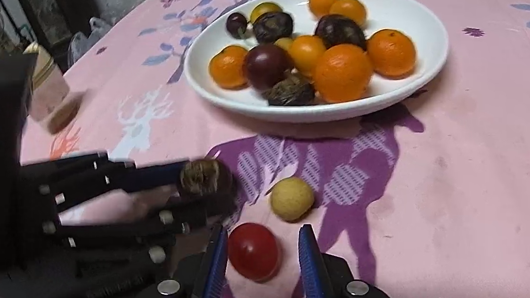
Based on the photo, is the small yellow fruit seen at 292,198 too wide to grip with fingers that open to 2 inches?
Nope
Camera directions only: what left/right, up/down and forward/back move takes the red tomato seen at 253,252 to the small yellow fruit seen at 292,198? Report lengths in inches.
0.8 inches right, 1.0 inches up and 0.8 inches forward
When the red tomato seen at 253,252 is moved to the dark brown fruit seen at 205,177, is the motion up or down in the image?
Up
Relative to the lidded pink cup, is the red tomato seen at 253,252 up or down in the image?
Down
